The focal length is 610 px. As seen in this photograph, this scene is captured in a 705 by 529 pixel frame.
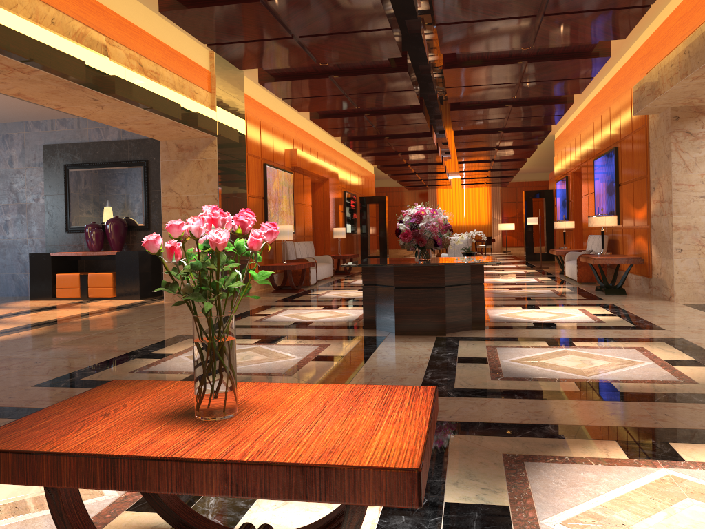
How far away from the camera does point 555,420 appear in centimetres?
333

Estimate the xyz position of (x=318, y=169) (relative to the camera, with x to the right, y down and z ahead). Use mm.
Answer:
(-928, -1914, 16614)

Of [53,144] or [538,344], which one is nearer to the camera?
[538,344]

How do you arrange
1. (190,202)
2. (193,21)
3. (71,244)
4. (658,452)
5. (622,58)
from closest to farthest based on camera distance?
(658,452), (193,21), (190,202), (622,58), (71,244)

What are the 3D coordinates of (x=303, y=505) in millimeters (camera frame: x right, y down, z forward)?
(-187, 1021, 2344)

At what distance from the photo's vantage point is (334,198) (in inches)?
728

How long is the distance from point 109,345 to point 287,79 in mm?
4526

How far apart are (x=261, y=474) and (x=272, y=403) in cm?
48

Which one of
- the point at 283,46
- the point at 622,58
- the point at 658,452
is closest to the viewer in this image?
the point at 658,452

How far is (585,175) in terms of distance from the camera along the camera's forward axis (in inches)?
575

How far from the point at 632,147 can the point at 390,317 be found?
20.8ft

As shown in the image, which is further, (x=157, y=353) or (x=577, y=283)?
(x=577, y=283)

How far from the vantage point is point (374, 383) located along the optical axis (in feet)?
14.0

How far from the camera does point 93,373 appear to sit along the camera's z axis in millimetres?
4809

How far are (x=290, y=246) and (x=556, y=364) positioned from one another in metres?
8.61

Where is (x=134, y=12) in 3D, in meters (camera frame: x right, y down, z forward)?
(-2.82, -2.94, 7.89)

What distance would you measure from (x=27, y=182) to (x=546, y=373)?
11156 mm

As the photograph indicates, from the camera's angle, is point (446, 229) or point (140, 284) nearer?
point (446, 229)

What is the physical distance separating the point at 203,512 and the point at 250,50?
19.7 ft

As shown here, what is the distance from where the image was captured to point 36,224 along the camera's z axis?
12036 millimetres

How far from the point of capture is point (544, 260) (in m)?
21.4

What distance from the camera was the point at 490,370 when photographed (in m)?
4.59

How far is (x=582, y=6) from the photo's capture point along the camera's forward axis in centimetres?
613
